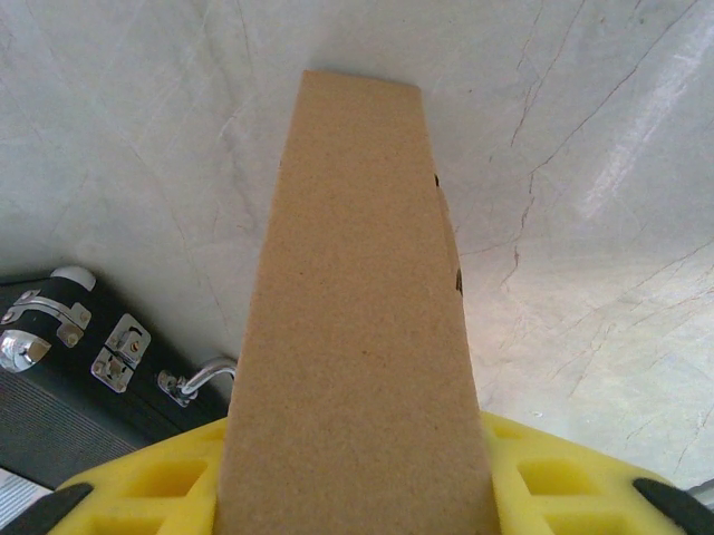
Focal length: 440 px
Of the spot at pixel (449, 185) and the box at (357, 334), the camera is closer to the box at (357, 334).
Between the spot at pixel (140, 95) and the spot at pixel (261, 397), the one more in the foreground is the spot at pixel (261, 397).
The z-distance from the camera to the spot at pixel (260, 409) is 2.7 inches.
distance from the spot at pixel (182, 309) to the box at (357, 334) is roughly 8.7 inches
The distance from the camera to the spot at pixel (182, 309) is 10.7 inches.
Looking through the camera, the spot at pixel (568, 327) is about 9.1 inches away.
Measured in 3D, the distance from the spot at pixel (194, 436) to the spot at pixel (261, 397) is 0.7 inches.
